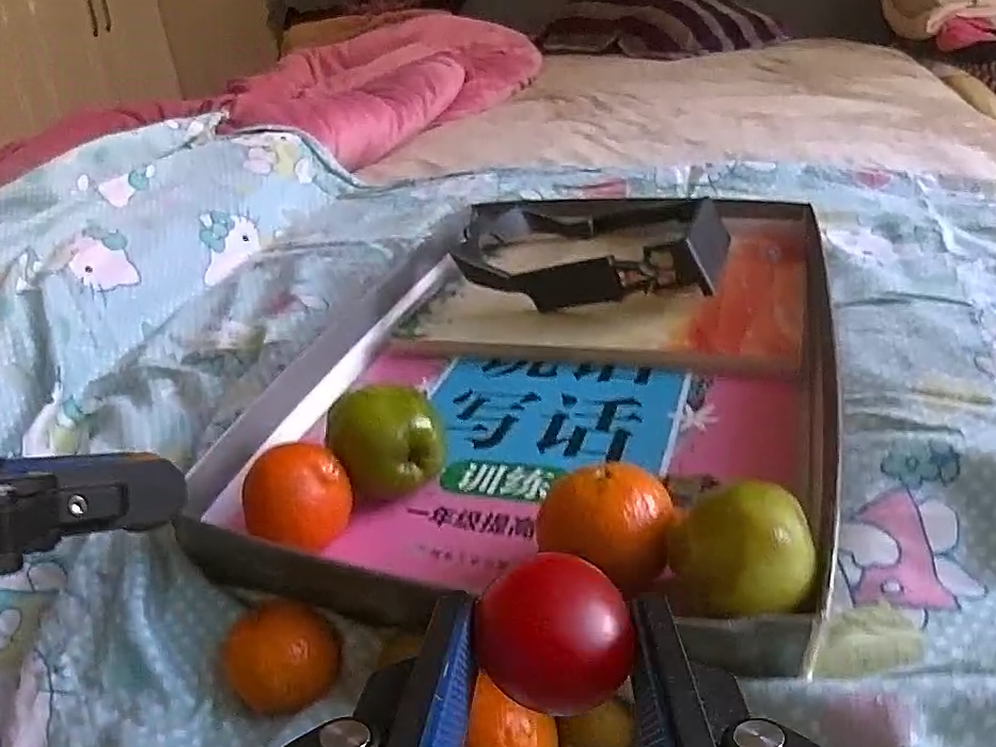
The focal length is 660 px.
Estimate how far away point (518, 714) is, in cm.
15.5
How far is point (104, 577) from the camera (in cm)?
21.4
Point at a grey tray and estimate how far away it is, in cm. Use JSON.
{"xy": [770, 647], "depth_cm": 14.8}
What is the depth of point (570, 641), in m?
0.107
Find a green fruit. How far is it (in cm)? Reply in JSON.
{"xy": [740, 551], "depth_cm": 15.3}
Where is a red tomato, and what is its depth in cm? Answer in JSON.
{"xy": [556, 642], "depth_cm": 10.6}
